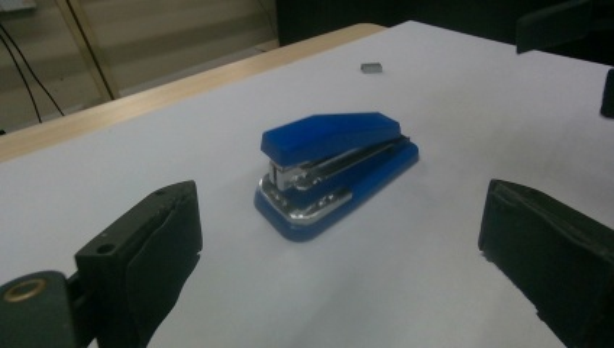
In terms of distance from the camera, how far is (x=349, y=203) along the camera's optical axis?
8.30 inches

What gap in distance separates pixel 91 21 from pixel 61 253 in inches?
50.32

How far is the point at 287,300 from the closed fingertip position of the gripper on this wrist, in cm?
8.5

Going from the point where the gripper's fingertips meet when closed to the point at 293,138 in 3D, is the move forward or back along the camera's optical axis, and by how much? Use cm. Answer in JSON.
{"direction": "forward", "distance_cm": 6.8}

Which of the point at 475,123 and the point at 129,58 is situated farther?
the point at 129,58

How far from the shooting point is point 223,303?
0.552ft

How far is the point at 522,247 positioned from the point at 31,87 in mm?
1404

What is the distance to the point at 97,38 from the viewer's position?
3.821ft

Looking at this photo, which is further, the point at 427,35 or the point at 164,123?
the point at 427,35

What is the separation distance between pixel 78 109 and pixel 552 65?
4.777ft

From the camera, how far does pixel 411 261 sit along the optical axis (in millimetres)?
187

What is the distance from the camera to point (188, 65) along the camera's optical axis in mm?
1470

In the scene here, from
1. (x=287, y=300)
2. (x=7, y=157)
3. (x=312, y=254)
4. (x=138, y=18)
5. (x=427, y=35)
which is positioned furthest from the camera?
(x=138, y=18)

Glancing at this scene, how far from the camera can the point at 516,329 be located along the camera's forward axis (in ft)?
0.516

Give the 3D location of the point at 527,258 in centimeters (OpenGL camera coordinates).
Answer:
(4.8, -1.9, -6.8)

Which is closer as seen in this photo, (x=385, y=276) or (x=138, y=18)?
(x=385, y=276)

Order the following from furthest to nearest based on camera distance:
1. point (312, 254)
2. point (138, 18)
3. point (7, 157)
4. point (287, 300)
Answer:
point (138, 18), point (7, 157), point (312, 254), point (287, 300)

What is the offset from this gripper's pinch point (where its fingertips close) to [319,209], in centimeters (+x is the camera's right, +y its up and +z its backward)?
(-0.2, -1.5, -8.5)

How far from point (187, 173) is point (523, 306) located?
23.7cm

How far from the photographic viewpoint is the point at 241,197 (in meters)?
0.228

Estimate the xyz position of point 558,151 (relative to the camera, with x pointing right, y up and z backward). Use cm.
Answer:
(21.7, 2.0, -26.9)

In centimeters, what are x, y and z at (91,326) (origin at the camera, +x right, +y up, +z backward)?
(-4.1, -2.9, -5.9)

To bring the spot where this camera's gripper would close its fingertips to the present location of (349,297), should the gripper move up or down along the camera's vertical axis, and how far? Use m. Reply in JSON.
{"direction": "down", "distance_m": 0.060}

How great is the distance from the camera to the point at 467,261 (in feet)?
0.614

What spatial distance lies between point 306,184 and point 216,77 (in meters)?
0.303

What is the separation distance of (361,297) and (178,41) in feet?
4.924

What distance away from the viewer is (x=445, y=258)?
0.620ft
